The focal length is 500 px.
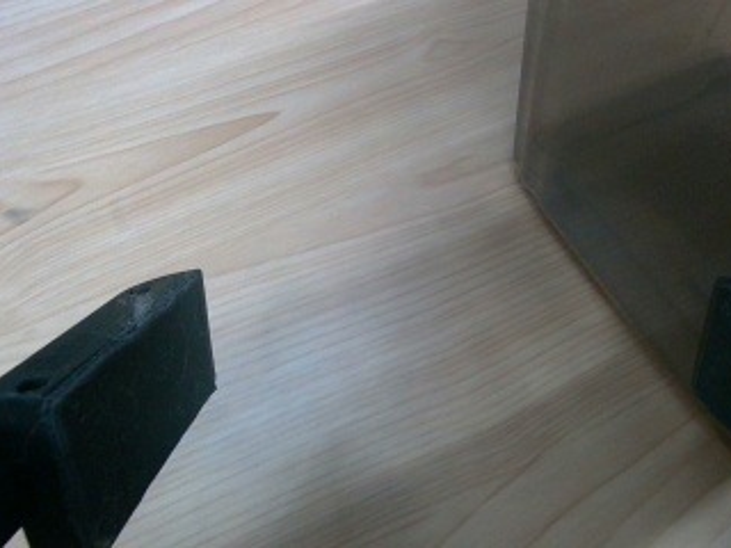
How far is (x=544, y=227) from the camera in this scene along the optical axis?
154 mm

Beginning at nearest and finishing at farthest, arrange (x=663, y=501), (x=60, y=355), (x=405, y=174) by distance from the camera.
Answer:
(x=60, y=355), (x=663, y=501), (x=405, y=174)

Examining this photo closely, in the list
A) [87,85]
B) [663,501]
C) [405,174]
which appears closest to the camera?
[663,501]

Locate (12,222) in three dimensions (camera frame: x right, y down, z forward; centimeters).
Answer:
(-11.6, -1.7, 17.2)

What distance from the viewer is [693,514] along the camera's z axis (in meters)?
0.113

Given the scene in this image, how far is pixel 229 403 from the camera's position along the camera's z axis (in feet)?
0.450

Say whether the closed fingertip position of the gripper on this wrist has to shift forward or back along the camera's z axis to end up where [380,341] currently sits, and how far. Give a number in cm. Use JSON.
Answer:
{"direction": "forward", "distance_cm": 3.0}

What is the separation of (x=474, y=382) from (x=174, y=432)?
81 mm

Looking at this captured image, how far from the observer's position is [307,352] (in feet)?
0.465

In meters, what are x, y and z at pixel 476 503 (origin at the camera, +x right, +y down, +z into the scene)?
(0.027, 0.056, 0.119)

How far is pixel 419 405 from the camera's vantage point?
0.132 m

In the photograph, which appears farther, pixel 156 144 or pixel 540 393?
pixel 156 144

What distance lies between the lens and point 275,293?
15.2 centimetres

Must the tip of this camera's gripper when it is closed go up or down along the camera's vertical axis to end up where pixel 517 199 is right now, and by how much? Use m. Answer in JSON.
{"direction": "up", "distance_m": 0.031}

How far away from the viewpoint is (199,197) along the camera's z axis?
0.171 metres

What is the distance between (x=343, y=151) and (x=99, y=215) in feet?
0.276

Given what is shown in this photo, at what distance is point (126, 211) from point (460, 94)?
0.125 metres

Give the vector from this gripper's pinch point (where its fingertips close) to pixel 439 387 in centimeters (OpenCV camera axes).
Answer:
(0.1, 2.4, 2.2)

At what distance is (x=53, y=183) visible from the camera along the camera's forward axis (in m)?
0.179

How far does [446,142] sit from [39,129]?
151 mm

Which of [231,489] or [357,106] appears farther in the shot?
[357,106]

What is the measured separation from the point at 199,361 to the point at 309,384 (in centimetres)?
5.6

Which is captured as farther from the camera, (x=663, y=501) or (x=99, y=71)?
(x=99, y=71)

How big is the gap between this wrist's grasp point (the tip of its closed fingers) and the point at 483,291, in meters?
0.038

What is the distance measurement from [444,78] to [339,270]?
0.299 ft

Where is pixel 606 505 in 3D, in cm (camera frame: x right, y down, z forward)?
(5.9, 5.7, 11.6)

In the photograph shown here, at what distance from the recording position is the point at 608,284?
5.55 inches
